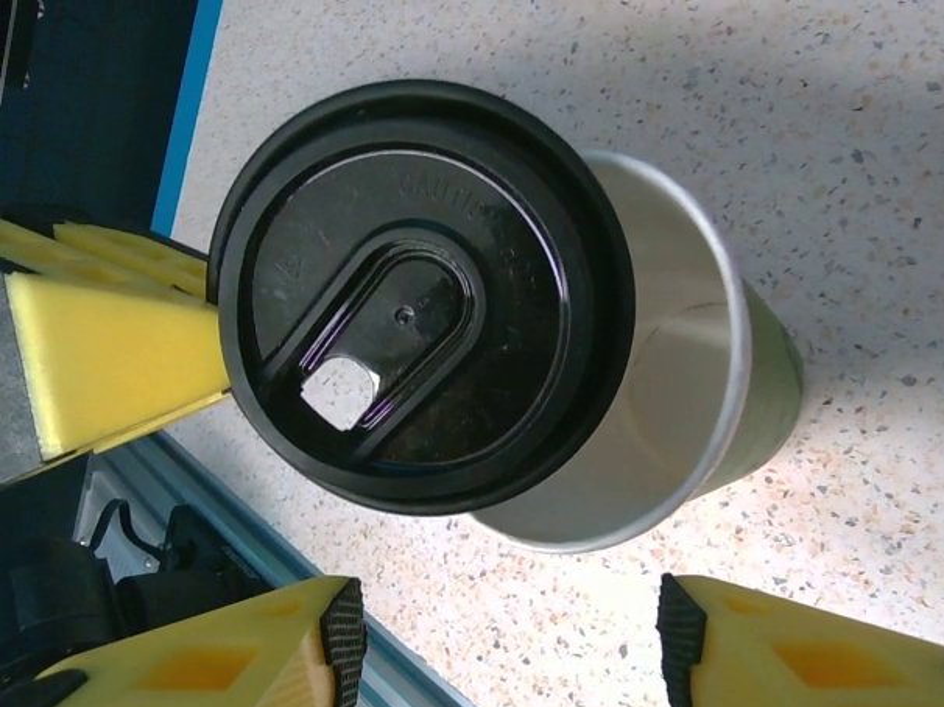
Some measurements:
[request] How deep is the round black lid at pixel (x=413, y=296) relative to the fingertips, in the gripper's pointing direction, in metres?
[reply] Along where the gripper points, the separation between its tips and the round black lid at pixel (x=413, y=296) is 0.041 m.
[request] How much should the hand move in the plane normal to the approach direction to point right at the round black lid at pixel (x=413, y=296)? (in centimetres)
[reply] The in-plane displacement from the gripper axis to the round black lid at pixel (x=413, y=296) amounts to 1.8 cm left and 3.6 cm up.
